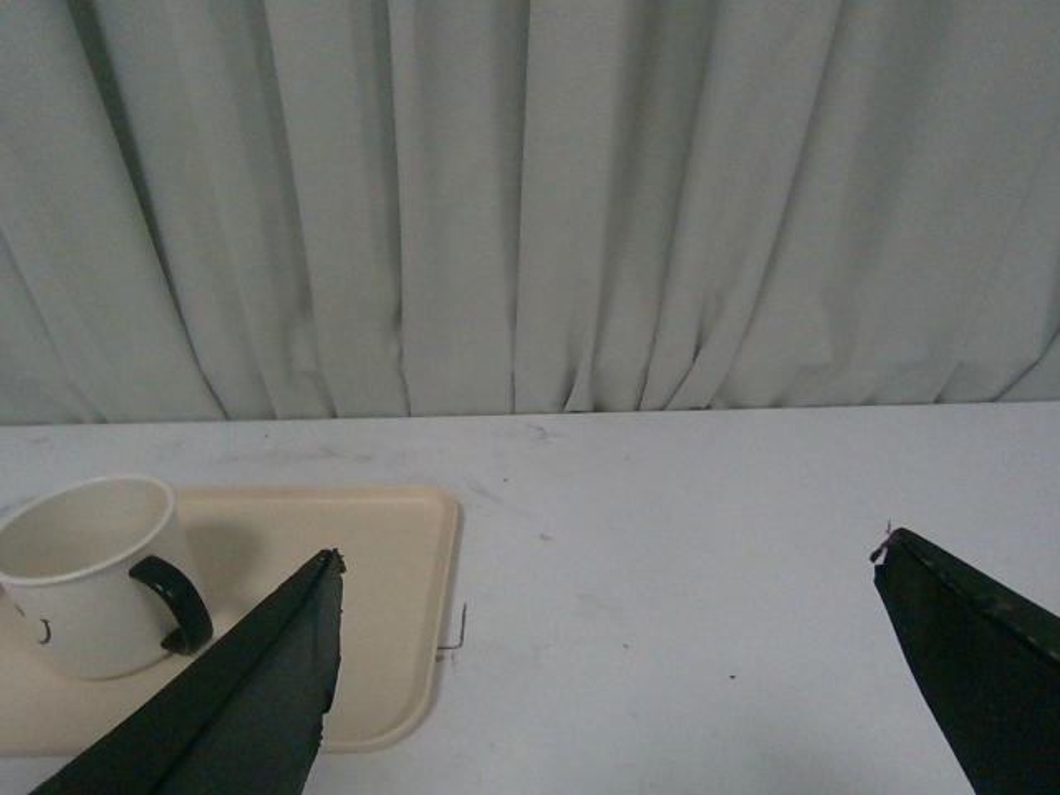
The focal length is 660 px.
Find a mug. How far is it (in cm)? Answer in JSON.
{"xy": [96, 572], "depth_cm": 34.0}
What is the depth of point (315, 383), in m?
0.606
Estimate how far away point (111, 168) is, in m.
0.486
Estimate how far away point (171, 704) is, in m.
0.067
